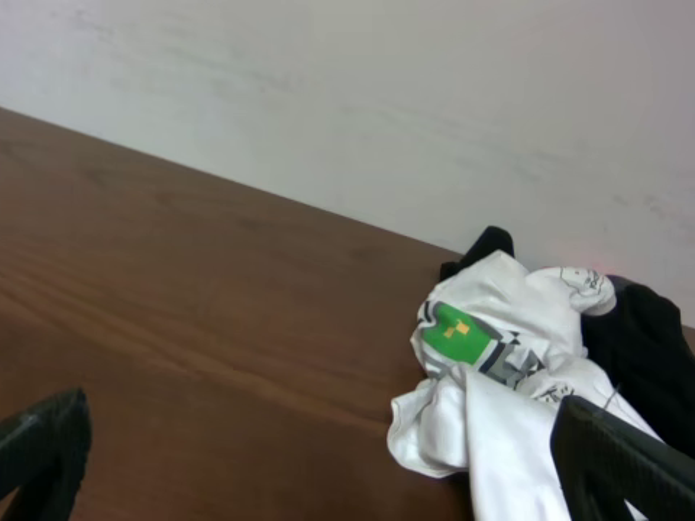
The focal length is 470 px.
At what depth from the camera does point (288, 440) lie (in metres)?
0.300

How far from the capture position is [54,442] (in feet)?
0.263

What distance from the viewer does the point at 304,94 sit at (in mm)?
569

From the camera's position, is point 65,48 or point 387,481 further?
point 65,48

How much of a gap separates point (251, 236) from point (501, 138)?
0.315m

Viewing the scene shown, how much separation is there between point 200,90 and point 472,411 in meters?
0.500

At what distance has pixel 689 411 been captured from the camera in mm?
416

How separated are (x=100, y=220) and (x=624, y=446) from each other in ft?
1.582

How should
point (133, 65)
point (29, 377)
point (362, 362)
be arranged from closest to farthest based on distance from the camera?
1. point (29, 377)
2. point (362, 362)
3. point (133, 65)

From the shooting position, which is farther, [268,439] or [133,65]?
[133,65]

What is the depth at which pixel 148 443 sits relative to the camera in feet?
0.880

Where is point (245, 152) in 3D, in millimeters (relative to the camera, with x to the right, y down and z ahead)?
(-135, -142, 613)

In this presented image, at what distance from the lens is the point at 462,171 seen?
23.09 inches

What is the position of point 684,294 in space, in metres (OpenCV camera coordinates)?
(0.431, 0.044, 0.622)

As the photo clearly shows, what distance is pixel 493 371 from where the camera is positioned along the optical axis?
35.6cm

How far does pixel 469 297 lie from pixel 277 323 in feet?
0.543

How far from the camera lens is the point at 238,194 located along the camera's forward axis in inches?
23.43

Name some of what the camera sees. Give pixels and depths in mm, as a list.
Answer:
- white shirt [500,363]: 357 mm
